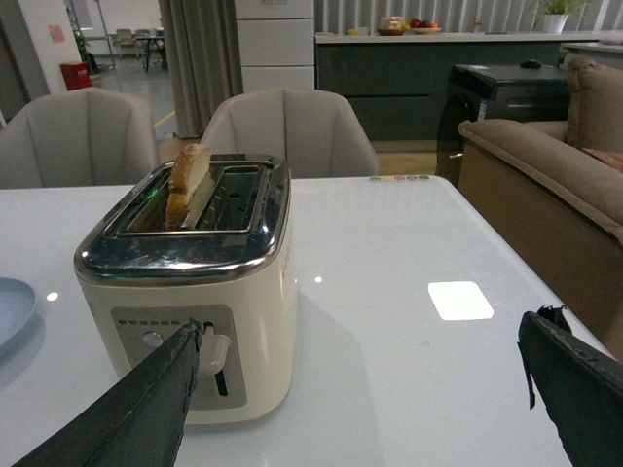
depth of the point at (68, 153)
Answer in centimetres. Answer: ~104.5 centimetres
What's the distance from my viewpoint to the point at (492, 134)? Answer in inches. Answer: ~61.5 inches
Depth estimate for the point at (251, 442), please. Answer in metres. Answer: ~0.349 metres
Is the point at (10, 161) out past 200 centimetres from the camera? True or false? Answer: false
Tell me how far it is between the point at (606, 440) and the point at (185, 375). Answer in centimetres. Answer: ~8.8 centimetres
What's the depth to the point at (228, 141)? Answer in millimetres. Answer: ~1023 millimetres
